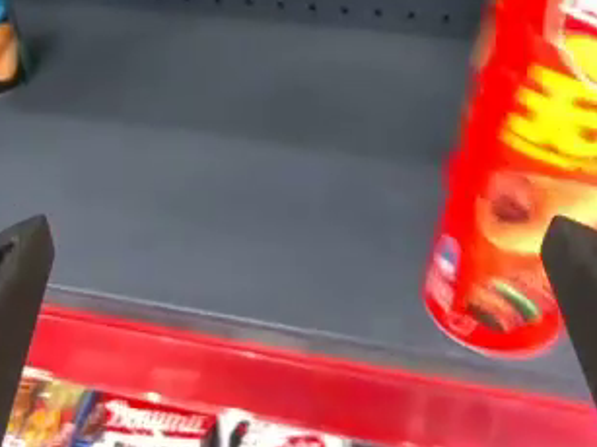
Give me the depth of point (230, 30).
Point (230, 30) sits about 49.6 centimetres away.
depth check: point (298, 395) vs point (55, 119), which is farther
The more distant is point (55, 119).
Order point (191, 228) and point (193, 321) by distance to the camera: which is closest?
Point (193, 321) is in front.
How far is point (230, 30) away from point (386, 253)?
I'd say 25.2 centimetres.
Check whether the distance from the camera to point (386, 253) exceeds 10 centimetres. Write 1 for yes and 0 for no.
1
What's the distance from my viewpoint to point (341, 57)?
Depth: 47.1 centimetres.
